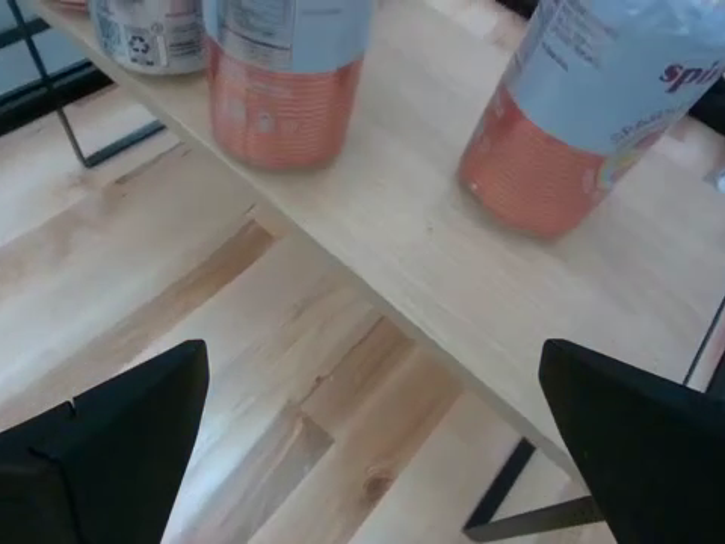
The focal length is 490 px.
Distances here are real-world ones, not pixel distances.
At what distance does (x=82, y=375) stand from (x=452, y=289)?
0.237 metres

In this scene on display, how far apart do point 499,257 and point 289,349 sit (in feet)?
0.553

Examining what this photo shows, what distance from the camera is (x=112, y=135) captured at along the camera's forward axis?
39.5cm

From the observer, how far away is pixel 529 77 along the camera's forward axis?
0.188 metres

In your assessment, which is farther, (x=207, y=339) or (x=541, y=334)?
(x=207, y=339)

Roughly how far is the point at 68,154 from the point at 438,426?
1.157 ft

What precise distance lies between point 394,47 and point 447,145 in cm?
7.8

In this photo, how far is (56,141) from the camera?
382mm

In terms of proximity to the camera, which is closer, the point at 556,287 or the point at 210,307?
the point at 556,287

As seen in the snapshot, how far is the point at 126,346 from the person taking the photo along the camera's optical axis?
31.0 centimetres

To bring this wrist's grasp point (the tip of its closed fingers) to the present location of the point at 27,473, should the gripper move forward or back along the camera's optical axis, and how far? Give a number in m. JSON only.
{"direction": "back", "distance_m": 0.059}

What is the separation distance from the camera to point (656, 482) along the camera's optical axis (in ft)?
0.253

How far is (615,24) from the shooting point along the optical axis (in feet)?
0.517

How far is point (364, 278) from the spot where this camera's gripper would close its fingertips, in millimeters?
95

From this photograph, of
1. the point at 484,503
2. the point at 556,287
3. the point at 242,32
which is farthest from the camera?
the point at 484,503

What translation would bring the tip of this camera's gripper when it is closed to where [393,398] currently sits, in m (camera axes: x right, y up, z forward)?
(0.018, -0.067, 0.226)

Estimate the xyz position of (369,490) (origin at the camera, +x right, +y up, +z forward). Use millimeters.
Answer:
(4, -136, 305)

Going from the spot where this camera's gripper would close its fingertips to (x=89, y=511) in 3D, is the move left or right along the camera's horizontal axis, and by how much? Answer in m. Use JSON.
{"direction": "left", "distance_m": 0.039}

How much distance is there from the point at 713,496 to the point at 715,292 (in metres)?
0.216

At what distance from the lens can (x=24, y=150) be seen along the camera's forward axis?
37.1 centimetres

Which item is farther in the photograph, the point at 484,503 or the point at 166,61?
the point at 484,503

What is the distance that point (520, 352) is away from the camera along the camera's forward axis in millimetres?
202

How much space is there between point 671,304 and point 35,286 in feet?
1.227

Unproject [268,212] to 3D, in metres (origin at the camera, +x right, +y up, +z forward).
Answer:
(-0.043, 0.027, 0.217)

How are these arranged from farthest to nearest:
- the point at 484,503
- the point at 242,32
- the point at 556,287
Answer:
the point at 484,503
the point at 556,287
the point at 242,32

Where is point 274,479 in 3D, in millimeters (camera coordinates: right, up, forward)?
(-54, -126, 293)

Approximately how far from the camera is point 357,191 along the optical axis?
227 mm
